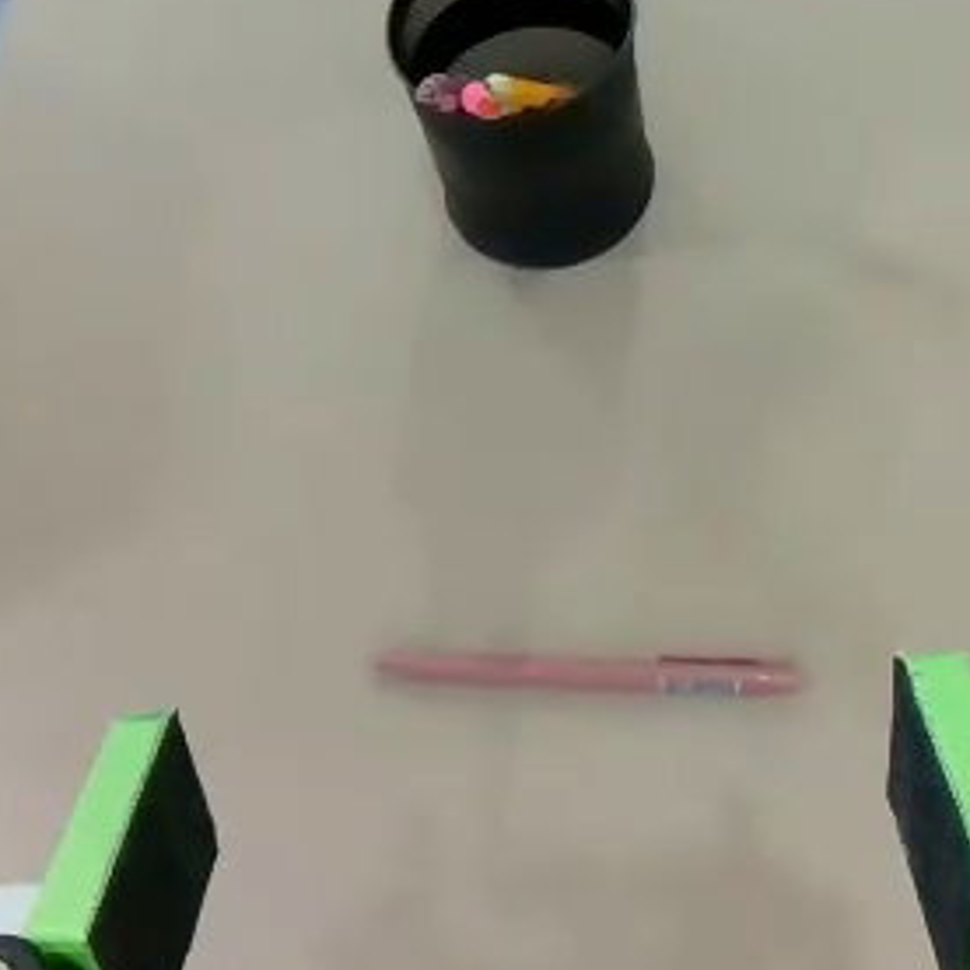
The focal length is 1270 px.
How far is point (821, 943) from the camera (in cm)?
36.9
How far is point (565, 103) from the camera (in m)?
0.39
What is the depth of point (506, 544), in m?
0.44
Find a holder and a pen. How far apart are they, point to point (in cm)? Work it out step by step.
Holder: at (523, 106), depth ≈ 38.4 cm
Pen: at (590, 674), depth ≈ 41.1 cm
Gap in the image plane ≈ 18.2 cm
Depth gap = 41.1 − 38.4 = 2.7 cm
Distance = √(gap in the image plane² + depth gap²) = √(18.2² + 2.7²) = 18.4 cm
